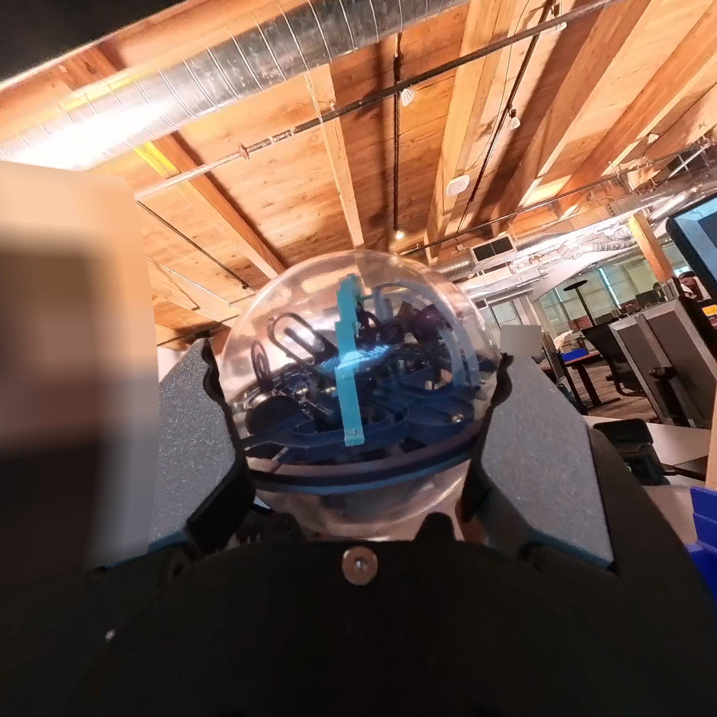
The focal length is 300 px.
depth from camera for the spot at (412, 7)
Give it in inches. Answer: 53.7 in
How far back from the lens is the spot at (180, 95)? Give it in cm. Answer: 140.6 cm
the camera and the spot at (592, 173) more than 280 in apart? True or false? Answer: False
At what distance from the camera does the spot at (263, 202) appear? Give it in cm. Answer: 332.5 cm
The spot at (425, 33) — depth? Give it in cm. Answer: 224.6 cm
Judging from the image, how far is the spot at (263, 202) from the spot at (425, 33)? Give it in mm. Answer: 2020 mm
